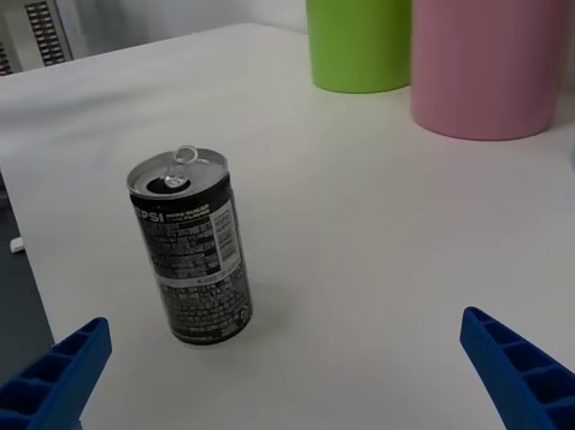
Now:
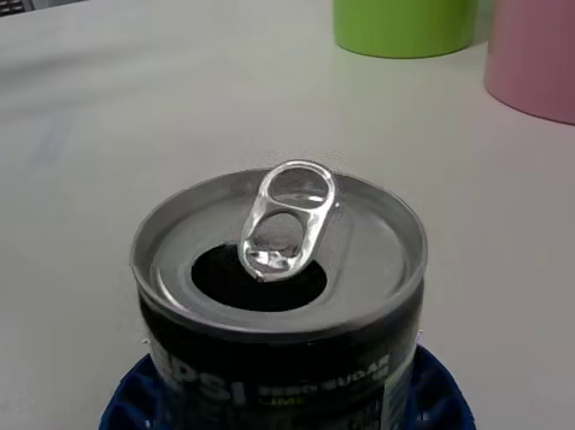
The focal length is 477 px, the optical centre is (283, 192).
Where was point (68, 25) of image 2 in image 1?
[109, 71]
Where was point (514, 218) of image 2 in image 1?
[393, 193]
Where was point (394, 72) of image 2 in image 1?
[349, 104]
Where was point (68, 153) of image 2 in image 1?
[115, 161]
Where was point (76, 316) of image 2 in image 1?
[125, 245]
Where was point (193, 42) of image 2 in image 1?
[205, 83]
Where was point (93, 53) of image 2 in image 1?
[129, 93]
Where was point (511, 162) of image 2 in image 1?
[407, 161]
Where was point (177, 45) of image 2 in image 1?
[193, 85]
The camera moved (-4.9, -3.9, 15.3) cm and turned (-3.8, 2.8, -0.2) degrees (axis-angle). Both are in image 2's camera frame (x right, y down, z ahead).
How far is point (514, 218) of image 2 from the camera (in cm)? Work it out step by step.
Match in image 1: (393, 193)
Lens distortion: small
With the camera's turn undone = (393, 193) rotated by (3.8, -2.8, 0.2) degrees = (369, 162)
Parallax in x = 369 − 514 = -145 px
Pixels from centre = 369 − 283 = 86 px
Depth = (focal length × move right − pixels from centre × move ahead) / parallax = (477 × (-4.9) − 86 × 15.3) / (-145) = (-2337.3 − 1315.8) / (-145) = -3653.1 / (-145) = 25.2 cm
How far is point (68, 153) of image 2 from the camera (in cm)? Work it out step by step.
Match in image 1: (115, 161)
Lens distortion: small
With the camera's turn undone = (115, 161) rotated by (3.8, -2.8, 0.2) degrees = (87, 128)
Parallax in y = 128 − 153 = -25 px
Pixels from centre = 128 − 192 = -64 px
Depth = (focal length × move down − pixels from centre × move ahead) / parallax = (477 × (-3.9) − (-64) × 15.3) / (-25) = (-1860.3 − (-979.2)) / (-25) = -881.1 / (-25) = 35.2 cm
